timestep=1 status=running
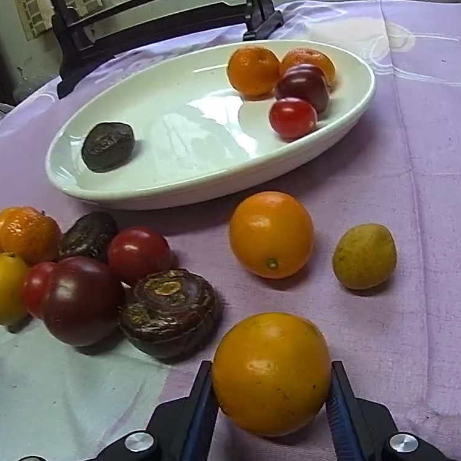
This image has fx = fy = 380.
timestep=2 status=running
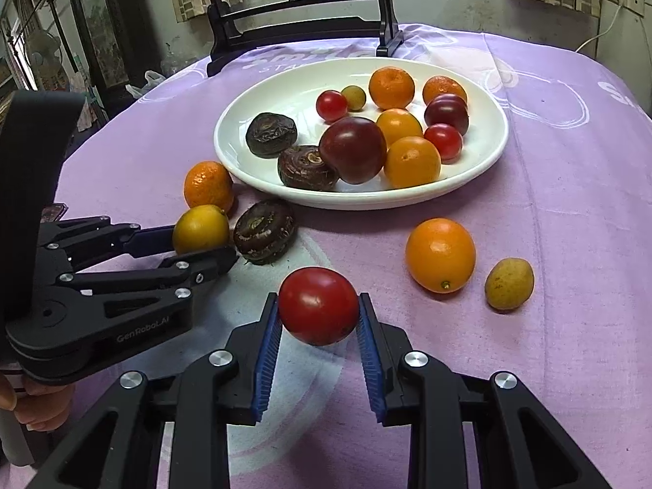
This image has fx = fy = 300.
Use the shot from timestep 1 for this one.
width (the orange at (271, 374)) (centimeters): 3.4
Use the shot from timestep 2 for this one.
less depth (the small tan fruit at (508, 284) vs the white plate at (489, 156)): small tan fruit
